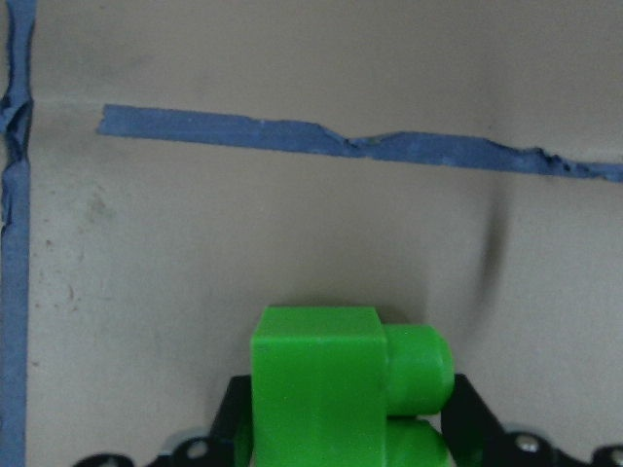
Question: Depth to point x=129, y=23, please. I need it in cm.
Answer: Depth: 14.7 centimeters.

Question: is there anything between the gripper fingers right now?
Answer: Yes

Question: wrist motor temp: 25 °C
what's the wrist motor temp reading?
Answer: The wrist motor temperature reads 25 °C.

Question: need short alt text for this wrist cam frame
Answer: Green studded block between black gripper fingers

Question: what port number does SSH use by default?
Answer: Port 22

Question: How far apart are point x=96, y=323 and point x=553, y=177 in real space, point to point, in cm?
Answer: Around 16.3 centimeters, point to point.

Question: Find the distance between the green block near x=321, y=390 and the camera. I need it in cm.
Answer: About 12.4 centimeters from the camera.

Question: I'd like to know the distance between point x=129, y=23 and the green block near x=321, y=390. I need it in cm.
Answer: Just about 13.0 centimeters.

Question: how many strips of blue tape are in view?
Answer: Two

